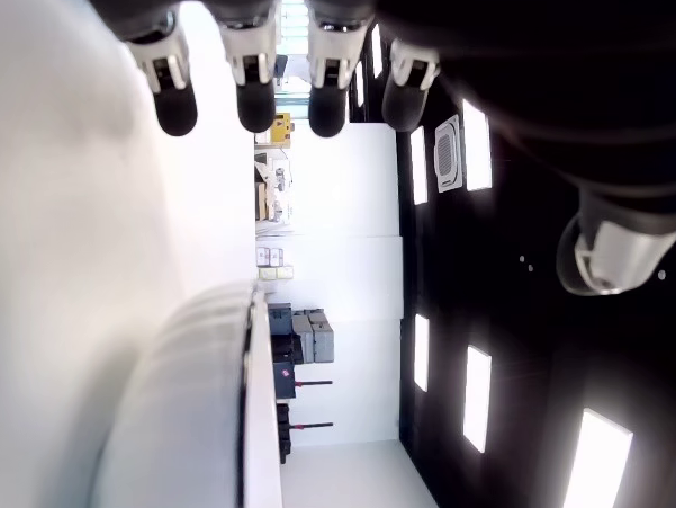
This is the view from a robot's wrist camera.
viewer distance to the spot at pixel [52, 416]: 6 cm
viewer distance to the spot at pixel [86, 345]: 8 cm
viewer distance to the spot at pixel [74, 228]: 8 cm
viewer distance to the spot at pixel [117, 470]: 6 cm
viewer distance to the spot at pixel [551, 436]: 215 cm
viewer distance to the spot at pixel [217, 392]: 7 cm
